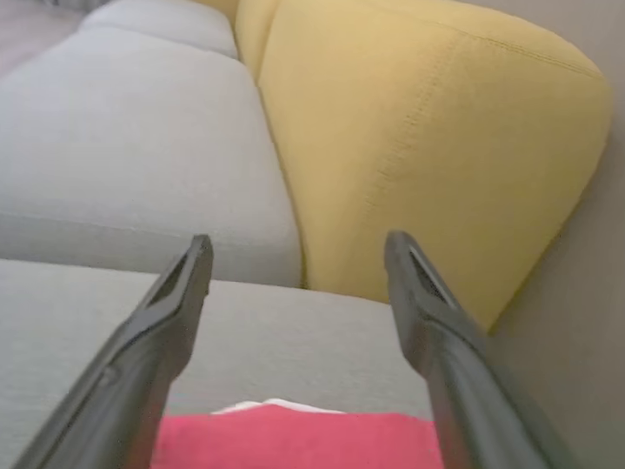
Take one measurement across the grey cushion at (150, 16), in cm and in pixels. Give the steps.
Physical span ≈ 53.0 cm
Edges: (100, 7), (232, 32)
Span in the image = √((232 - 100)² + (32 - 7)²) = 134 px
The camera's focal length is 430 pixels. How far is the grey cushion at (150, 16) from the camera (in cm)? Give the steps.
Depth = focal length · physical span / span in the image = 430 · 53.0 / 134 = 170.1 cm
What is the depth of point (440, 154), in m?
0.485
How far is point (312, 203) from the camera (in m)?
0.659
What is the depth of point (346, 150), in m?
0.576
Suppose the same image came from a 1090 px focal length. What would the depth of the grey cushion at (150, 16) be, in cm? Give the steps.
Depth = focal length · physical span / span in the image = 1090 · 53.0 / 134 = 431.1 cm
